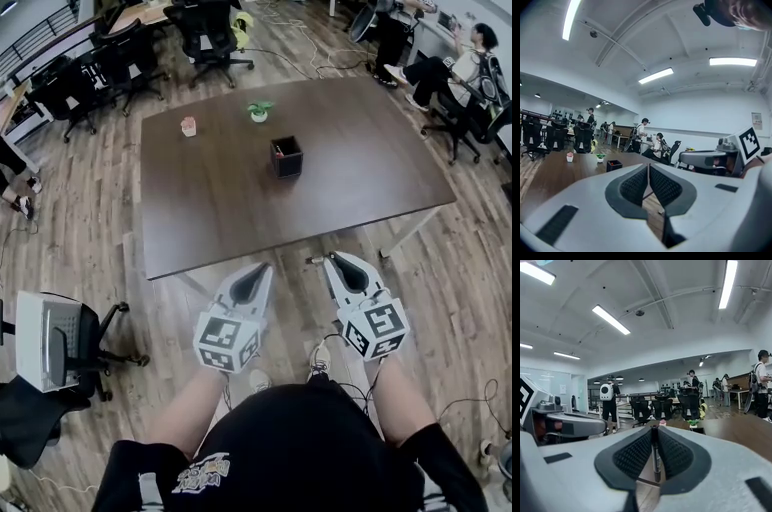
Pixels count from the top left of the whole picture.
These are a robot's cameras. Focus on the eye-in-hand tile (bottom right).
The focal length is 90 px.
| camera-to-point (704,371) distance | 4.80 meters |
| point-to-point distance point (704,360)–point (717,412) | 3.25 meters |
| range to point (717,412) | 2.93 meters |
